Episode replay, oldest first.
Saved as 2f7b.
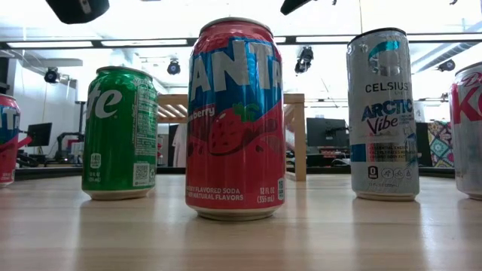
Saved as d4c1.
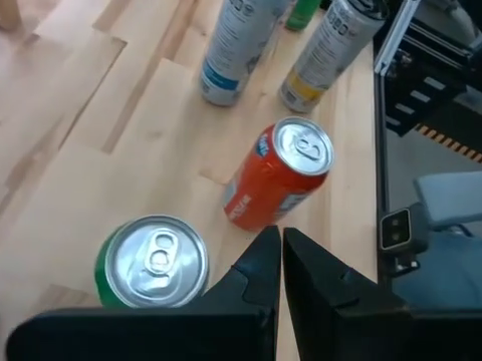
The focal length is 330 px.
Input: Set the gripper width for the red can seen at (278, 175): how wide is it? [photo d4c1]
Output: 59 millimetres
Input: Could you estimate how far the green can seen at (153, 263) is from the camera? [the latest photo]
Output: 175 millimetres
